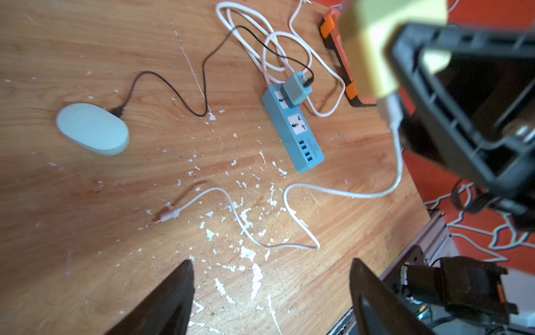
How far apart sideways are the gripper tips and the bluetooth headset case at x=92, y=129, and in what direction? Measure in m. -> left by 0.186
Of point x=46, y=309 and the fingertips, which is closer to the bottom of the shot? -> Point x=46, y=309
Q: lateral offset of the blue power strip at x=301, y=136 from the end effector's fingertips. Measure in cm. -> right by 5.5
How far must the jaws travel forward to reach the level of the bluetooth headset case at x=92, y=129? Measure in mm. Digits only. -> 126
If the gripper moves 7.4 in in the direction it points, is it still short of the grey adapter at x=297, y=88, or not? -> Yes
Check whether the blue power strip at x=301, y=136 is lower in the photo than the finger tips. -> No
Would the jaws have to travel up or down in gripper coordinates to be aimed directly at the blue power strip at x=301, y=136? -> down
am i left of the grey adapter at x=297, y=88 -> Yes
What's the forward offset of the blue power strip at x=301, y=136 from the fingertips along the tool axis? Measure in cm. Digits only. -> 25.8
